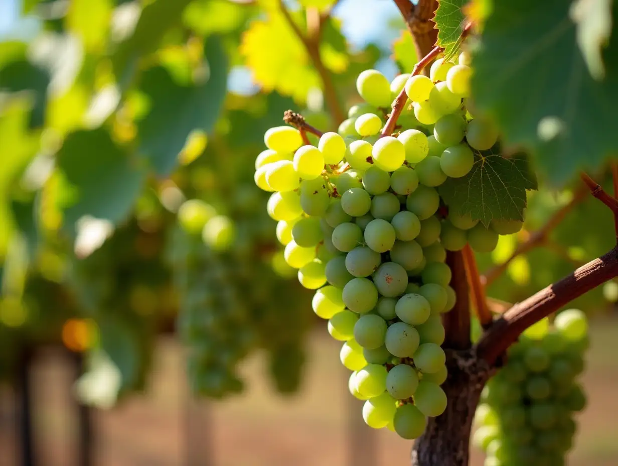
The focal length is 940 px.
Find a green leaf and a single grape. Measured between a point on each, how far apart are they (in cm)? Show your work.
Green leaf: pixel (180, 108), depth: about 81.4 cm
Single grape: pixel (360, 295), depth: about 42.4 cm
Gap across the image: about 19.1 cm
Depth gap = 81.4 - 42.4 = 39.0 cm
Distance = sqrt(gap across the image^2 + depth gap^2) = sqrt(19.1^2 + 39.0^2) = 43.4 cm
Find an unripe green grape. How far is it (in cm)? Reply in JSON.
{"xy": [373, 88], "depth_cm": 46.6}
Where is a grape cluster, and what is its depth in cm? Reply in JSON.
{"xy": [383, 233], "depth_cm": 41.8}
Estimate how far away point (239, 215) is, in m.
0.886
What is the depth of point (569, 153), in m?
0.349
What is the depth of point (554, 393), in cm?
53.0
